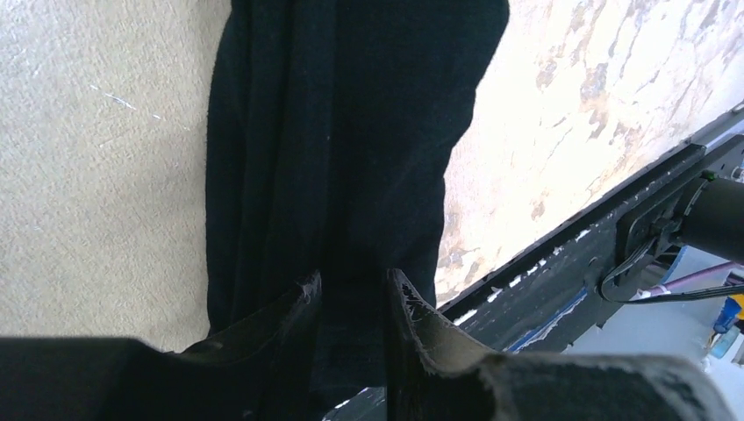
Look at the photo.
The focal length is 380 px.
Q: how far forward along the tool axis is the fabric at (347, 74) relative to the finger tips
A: About 35 millimeters, forward only.
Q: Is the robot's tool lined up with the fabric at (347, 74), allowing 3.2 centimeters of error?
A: No
